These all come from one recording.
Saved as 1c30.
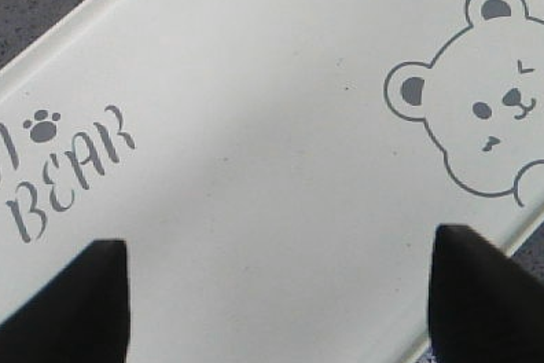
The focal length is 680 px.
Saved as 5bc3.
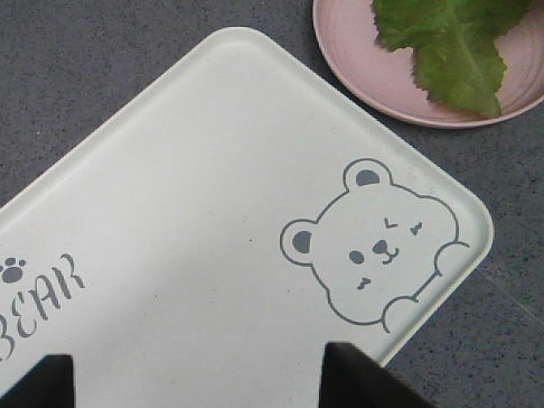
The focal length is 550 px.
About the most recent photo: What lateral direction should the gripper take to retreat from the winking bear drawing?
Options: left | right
left
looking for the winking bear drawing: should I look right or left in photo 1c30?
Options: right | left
right
